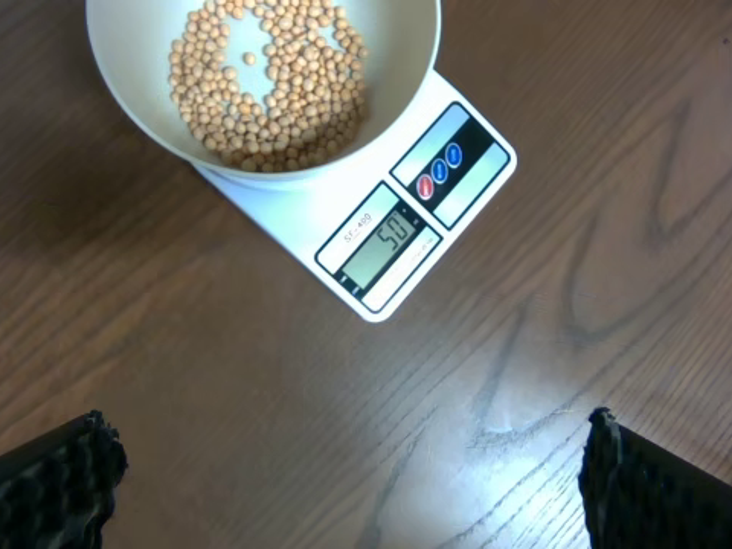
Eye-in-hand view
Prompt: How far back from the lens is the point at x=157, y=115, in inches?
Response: Around 10.0 in

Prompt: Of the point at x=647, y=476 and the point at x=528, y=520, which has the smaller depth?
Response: The point at x=647, y=476

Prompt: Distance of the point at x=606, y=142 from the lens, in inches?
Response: Around 14.1 in

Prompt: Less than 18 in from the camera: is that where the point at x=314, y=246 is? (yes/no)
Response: Yes

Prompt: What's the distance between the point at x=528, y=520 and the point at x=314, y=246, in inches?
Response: Around 9.1 in

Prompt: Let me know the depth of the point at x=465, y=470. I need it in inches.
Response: Around 13.0 in

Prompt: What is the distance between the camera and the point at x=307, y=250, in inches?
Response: Around 12.1 in

